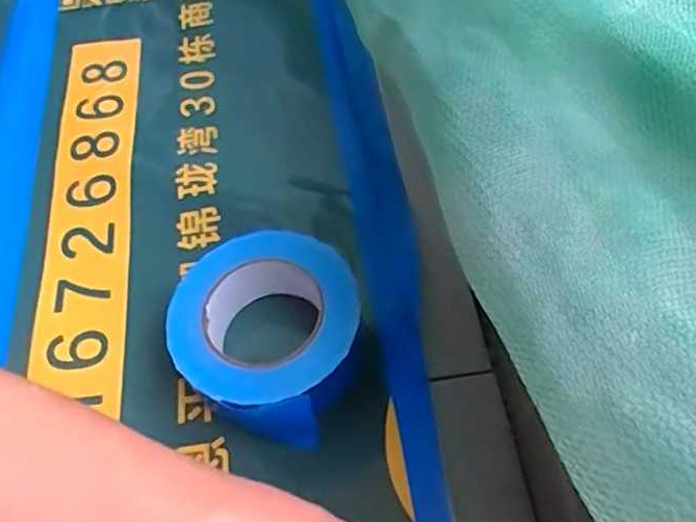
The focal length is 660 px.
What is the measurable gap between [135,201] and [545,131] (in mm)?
375

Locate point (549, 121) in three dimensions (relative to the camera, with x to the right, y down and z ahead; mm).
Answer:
(87, -60, 283)

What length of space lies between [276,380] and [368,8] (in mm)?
227

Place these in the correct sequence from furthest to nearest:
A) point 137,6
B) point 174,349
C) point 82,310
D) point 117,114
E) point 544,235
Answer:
point 137,6
point 117,114
point 82,310
point 174,349
point 544,235

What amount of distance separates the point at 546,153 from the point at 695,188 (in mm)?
58

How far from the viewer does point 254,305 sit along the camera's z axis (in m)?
0.484

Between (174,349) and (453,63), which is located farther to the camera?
(174,349)

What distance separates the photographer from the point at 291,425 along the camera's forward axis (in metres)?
0.412

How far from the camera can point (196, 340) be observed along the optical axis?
425mm

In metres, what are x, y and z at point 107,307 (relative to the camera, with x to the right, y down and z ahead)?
(-0.179, 0.034, 0.490)

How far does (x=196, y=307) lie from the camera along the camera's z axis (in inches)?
17.17

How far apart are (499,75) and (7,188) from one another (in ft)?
1.449

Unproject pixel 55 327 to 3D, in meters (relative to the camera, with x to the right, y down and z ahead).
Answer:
(-0.213, 0.048, 0.480)

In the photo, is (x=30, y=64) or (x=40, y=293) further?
(x=30, y=64)

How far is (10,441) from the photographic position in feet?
0.710

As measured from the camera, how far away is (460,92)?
29.8cm

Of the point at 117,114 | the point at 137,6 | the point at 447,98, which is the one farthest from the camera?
the point at 137,6

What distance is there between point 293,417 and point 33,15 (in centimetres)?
52.0

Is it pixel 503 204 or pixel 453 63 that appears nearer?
pixel 503 204

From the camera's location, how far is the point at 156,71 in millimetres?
642

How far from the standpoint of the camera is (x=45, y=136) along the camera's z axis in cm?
58.5

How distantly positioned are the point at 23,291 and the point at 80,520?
0.351 m

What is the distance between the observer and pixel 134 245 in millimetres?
524
